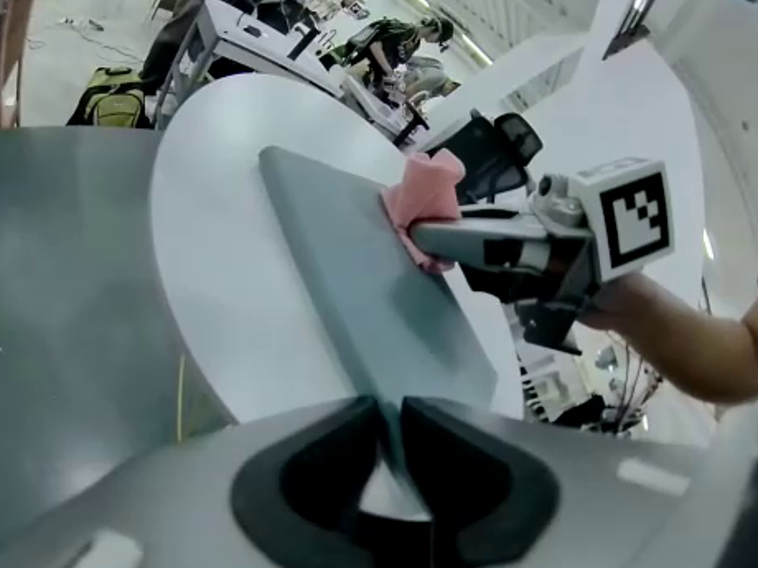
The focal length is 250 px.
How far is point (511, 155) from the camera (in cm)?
137.1
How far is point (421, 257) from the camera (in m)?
0.204
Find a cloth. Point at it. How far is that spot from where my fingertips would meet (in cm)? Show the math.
Where the fingertips would meet: pixel (401, 386), depth ≈ 11.0 cm
Cloth: pixel (427, 195), depth ≈ 18.8 cm
Ahead = object depth − fingertip depth = 18.8 − 11.0 = 7.8 cm
Right of the fingertips ≈ 2.6 cm
Down from the fingertips ≈ -11.4 cm
Distance = √(ahead² + right² + down²) = √(7.8² + 2.6² + (-11.4)²) = 14.1 cm
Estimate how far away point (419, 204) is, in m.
0.193
